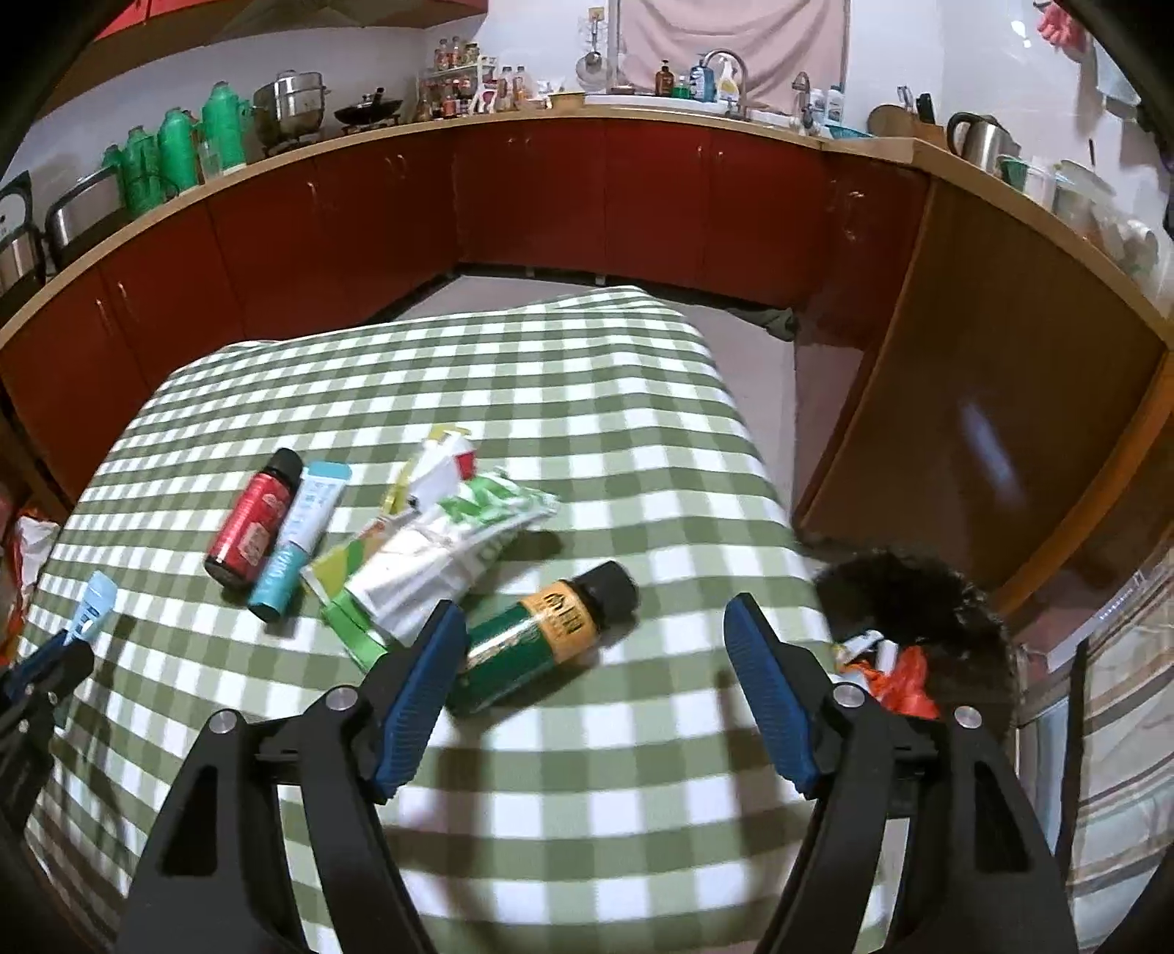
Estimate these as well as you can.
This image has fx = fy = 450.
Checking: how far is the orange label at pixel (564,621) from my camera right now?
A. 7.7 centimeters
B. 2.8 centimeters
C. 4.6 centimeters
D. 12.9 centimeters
D.
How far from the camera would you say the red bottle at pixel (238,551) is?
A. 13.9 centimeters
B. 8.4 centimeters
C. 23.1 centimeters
A.
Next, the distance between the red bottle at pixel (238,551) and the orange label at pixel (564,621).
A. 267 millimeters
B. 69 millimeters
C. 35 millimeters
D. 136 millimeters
D.
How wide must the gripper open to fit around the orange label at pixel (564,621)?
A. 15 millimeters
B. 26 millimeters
A.
